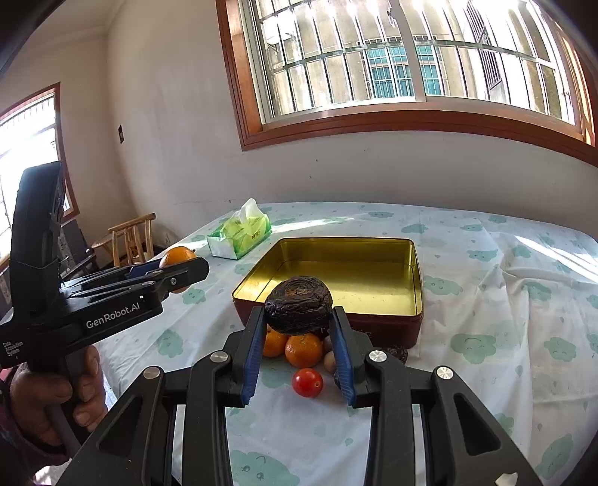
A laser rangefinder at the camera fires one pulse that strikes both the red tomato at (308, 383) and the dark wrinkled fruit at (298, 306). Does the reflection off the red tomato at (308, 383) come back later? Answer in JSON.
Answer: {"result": "yes"}
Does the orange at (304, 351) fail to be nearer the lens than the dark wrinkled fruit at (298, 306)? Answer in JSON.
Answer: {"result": "yes"}
